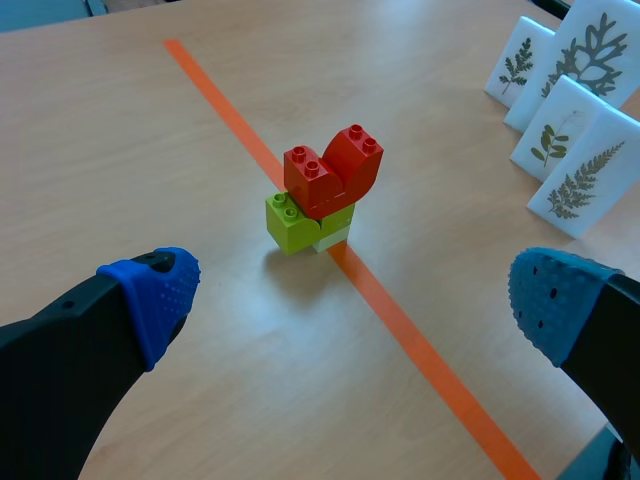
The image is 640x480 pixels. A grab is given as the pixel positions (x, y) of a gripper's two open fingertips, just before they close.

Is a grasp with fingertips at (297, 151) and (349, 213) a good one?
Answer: Yes

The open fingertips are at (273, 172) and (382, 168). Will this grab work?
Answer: Yes

